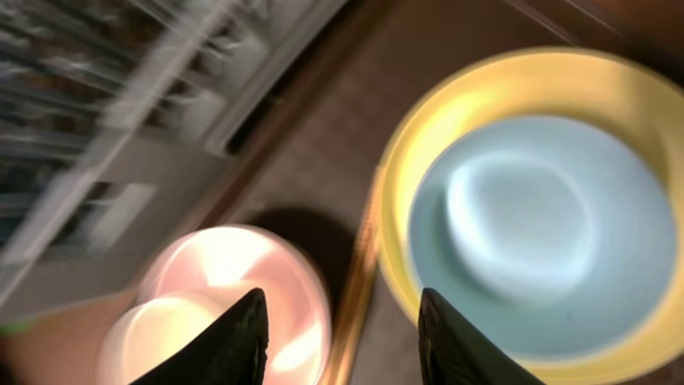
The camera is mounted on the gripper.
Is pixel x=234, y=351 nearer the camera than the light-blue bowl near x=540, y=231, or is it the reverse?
Pixel x=234, y=351
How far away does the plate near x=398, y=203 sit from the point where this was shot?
22.4 cm
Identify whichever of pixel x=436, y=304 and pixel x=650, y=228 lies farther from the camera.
Pixel x=650, y=228
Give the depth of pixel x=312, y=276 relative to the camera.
20.8 cm
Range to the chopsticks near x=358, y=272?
23.4 cm
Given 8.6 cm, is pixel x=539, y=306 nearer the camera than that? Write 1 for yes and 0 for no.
0
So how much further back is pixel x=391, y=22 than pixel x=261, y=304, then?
14.7 cm
